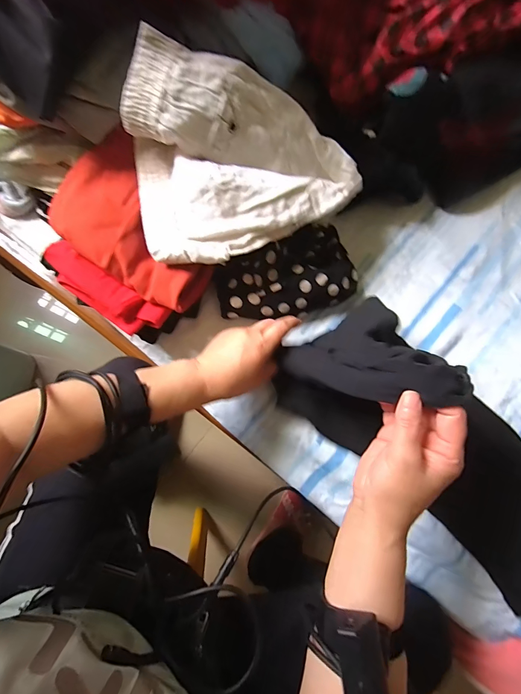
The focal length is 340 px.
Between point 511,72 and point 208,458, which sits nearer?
point 511,72

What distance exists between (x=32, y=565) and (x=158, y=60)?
23.27 inches

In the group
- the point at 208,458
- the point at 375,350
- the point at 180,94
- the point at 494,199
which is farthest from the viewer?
the point at 208,458

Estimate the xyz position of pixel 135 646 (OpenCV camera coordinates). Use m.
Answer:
(-0.116, 0.278, 0.318)

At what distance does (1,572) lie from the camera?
0.42 metres

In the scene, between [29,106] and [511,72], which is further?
[511,72]

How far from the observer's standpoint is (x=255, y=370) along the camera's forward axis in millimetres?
402

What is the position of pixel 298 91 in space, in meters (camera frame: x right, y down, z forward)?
(0.053, -0.363, 0.486)

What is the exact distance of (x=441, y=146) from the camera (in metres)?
0.47

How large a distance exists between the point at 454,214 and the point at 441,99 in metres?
0.17

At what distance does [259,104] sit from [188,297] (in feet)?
0.80

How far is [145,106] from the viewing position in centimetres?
37.2

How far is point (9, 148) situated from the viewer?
0.43 meters

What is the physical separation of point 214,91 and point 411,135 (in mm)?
273

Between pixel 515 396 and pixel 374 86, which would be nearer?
pixel 374 86

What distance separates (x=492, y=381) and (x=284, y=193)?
38.3 centimetres

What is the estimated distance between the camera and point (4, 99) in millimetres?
375

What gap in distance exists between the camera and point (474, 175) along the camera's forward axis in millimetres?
519

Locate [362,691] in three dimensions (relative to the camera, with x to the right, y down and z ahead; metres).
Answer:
(0.073, 0.245, 0.244)

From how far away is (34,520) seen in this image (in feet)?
1.38

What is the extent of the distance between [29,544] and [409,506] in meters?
0.44

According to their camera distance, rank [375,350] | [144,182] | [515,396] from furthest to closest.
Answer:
[515,396]
[144,182]
[375,350]

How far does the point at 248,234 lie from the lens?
40.9 centimetres
